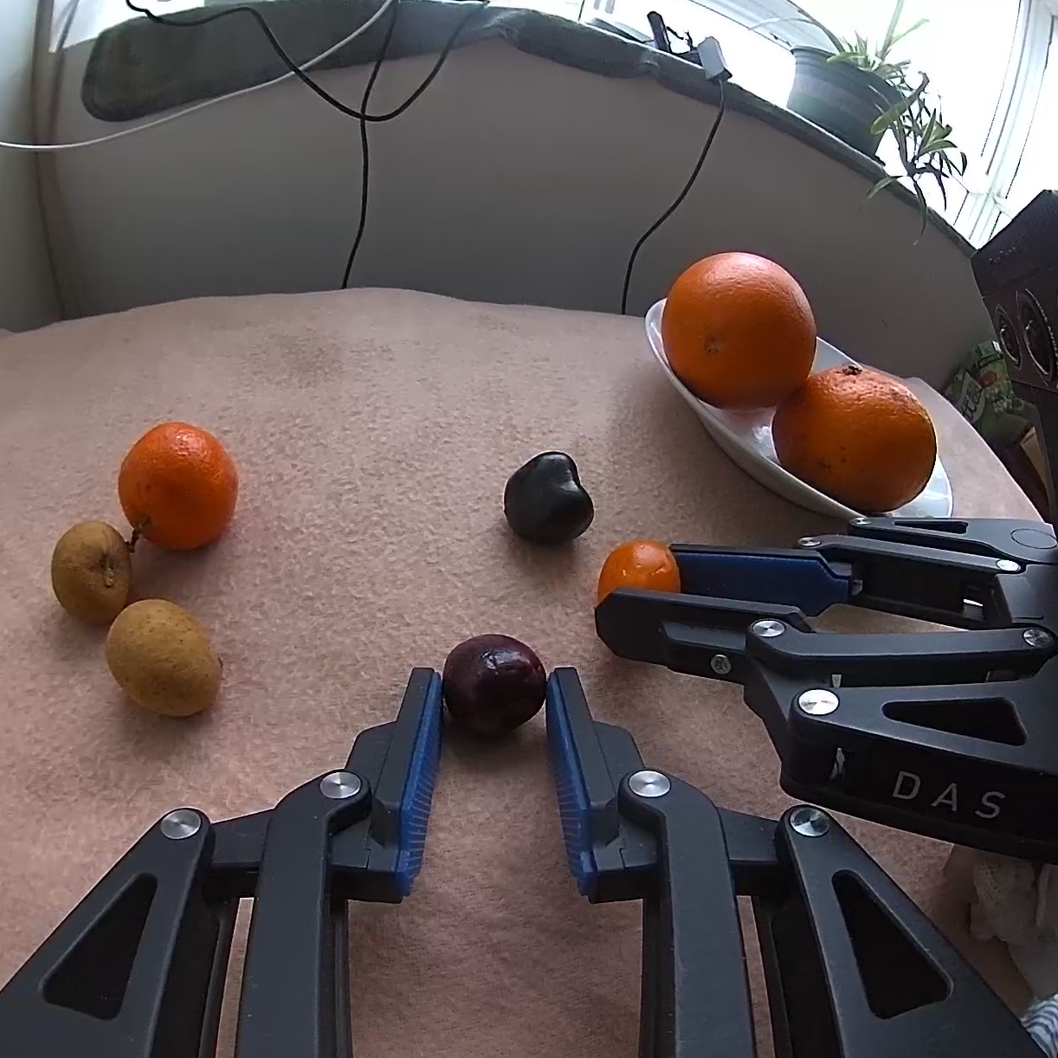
Camera-to-pink cloth near 353,466 range? Measure in cm. approximately 17.0 centimetres
Let's figure out how wide the dark cherry near 493,676 is. Measure in cm. approximately 2.3 centimetres
Camera distance of the dark cherry near 493,676? Measure in cm. approximately 11.4 centimetres
